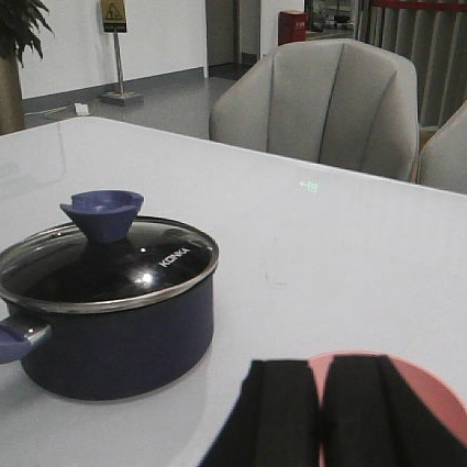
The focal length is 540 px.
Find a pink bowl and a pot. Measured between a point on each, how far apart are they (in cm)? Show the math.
Pink bowl: pixel (432, 390), depth: about 38.7 cm
Pot: pixel (107, 291), depth: about 38.2 cm
Offset across the image: about 24.0 cm
Depth offset = 38.7 - 38.2 = 0.5 cm
Total distance = sqrt(offset across the image^2 + depth offset^2) = sqrt(24.0^2 + 0.5^2) = 24.0 cm
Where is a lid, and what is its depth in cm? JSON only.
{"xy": [58, 271], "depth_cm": 39.7}
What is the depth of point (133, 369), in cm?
41.0
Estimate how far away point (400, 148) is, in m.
1.093
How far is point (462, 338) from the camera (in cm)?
52.6
